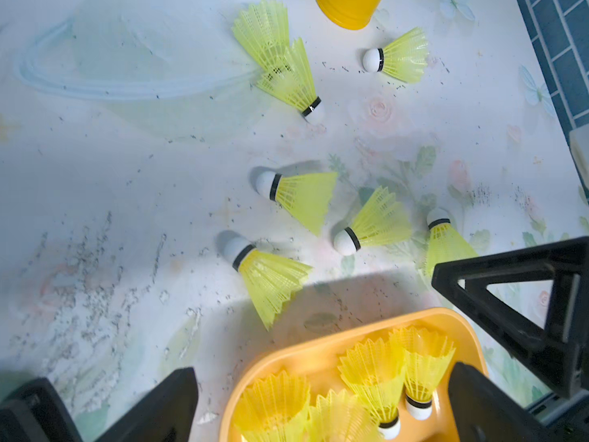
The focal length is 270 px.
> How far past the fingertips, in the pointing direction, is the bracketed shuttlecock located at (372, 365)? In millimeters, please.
102 millimeters
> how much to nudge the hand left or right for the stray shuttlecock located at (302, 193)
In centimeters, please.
left: 2.0 centimeters
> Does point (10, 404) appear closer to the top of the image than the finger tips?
no
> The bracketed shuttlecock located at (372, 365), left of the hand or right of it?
right
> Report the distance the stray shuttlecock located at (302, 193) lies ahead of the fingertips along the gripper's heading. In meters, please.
0.184 meters
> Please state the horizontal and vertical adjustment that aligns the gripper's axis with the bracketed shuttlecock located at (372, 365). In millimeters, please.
right: 46 millimeters, down: 141 millimeters
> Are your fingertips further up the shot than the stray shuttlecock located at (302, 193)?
no
